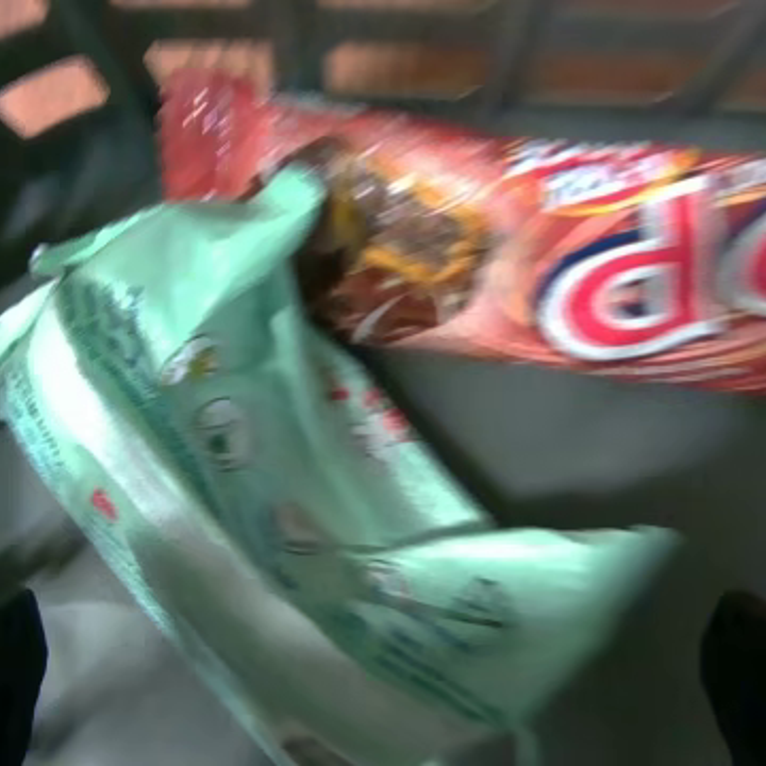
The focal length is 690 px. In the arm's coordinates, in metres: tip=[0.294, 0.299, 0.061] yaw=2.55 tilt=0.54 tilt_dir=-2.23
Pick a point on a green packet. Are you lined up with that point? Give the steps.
Green packet: pixel (381, 624)
Spot straight below the gripper: (363, 615)
Offset right in the picture ≈ 0.003 m
Offset up in the picture ≈ -0.001 m
Picture right, in the arm's axes = (cos(yaw), sin(yaw)) = (cos(2.55), sin(2.55)) = (-0.830, 0.558)
Picture up, in the arm's axes = (-sin(yaw), cos(yaw)) = (-0.558, -0.830)
Move = offset right · picture right + offset up · picture up = 0.003 · (-0.830, 0.558) + (-0.001) · (-0.558, -0.830) = (-0.002, 0.003) m
Goal = tip + move = (0.294, 0.299) + (-0.002, 0.003) = (0.292, 0.302) m
Distance to move = √((-0.002)² + 0.003²) = 0.004 m
Lined up (within 0.02 m)? 0.004 < 0.02, so yes
